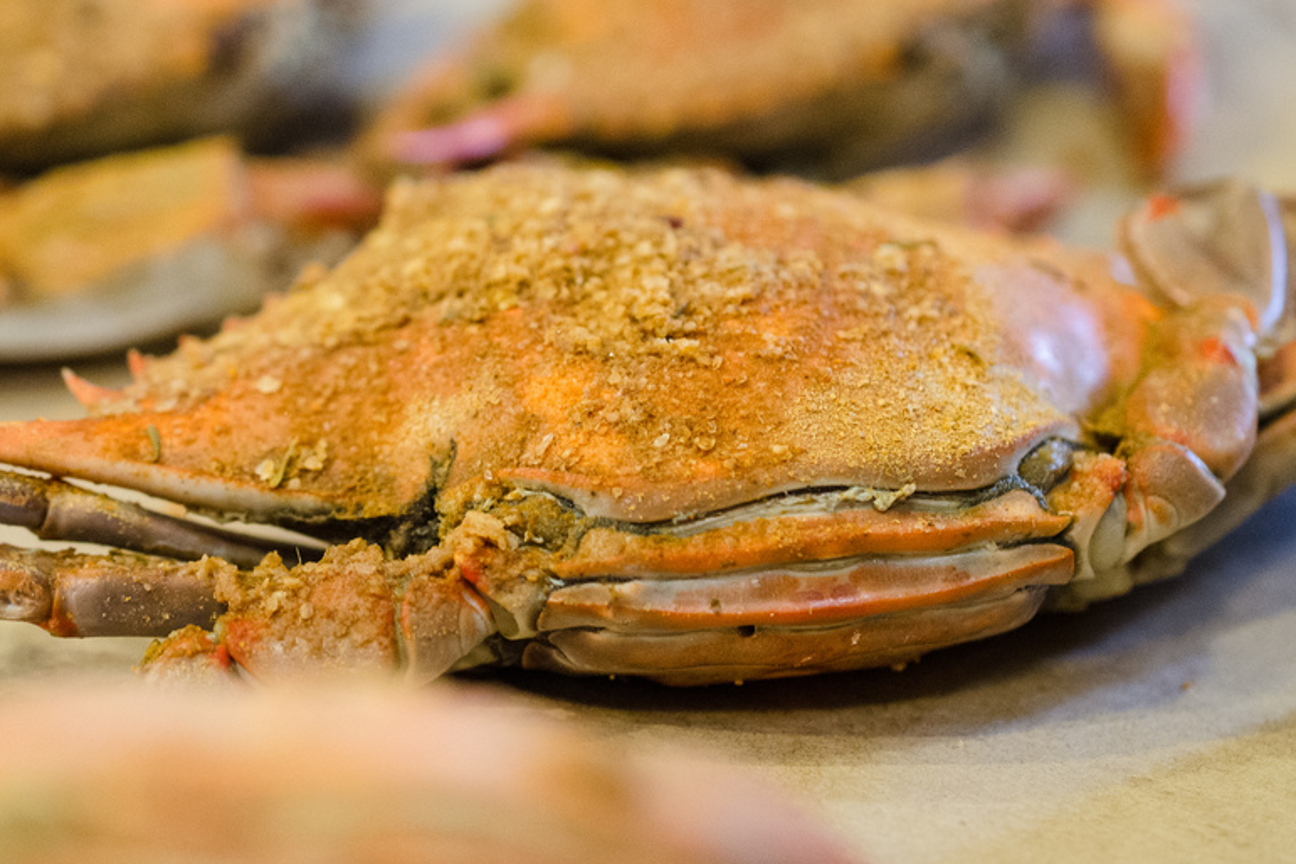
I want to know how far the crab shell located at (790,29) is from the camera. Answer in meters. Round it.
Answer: It's 0.26 m away.
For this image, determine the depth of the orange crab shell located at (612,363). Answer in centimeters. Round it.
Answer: 16 cm from the camera.
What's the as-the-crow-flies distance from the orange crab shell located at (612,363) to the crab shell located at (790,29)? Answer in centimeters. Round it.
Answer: About 11 cm, straight-line.
